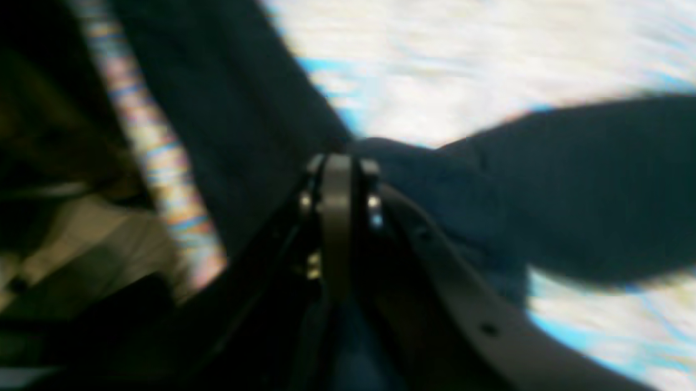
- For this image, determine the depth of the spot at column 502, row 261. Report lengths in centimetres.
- 19.6cm
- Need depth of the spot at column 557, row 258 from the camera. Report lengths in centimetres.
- 19.3cm
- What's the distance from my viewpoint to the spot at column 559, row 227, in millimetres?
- 197mm
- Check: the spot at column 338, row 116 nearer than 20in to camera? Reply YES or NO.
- YES
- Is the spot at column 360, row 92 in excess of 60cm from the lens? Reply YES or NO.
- NO
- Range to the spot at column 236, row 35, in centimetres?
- 31.8cm
